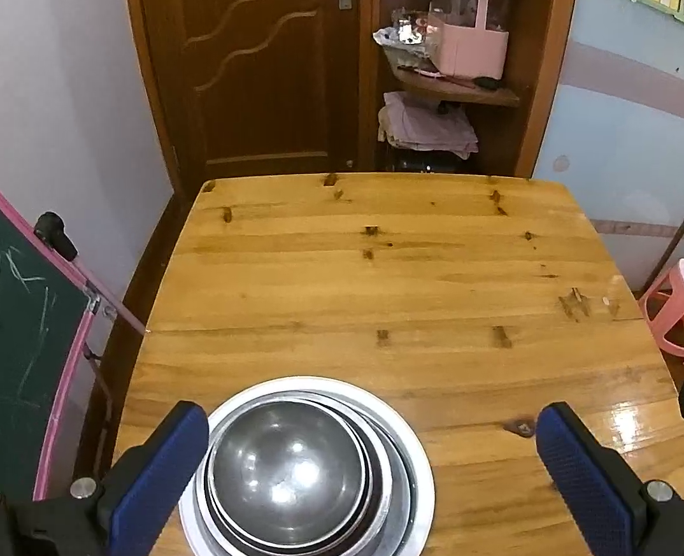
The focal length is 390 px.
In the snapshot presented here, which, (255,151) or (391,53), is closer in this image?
(391,53)

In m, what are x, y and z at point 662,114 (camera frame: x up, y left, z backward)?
(0.464, -0.859, -0.730)

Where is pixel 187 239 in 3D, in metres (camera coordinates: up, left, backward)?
(0.059, 0.229, -0.549)

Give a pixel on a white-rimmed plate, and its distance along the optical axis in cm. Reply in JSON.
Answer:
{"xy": [417, 525], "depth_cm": 26.9}

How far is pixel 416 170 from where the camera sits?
1.167 m

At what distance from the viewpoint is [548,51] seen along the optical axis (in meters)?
0.656

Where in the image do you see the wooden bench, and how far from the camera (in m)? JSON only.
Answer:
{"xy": [408, 282], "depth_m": 0.475}

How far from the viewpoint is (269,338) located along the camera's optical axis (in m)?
0.427

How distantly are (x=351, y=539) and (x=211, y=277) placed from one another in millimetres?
368

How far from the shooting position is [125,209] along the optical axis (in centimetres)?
124.5

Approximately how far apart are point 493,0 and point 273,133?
1013mm

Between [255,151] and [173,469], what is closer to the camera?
[173,469]

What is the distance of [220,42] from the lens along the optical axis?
120.7cm

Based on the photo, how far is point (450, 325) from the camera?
429 millimetres

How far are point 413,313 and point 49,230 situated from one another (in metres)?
0.614

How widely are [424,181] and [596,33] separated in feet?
1.906

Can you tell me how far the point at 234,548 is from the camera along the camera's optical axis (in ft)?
0.732

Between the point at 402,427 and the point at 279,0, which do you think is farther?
the point at 279,0

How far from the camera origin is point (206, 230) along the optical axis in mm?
560
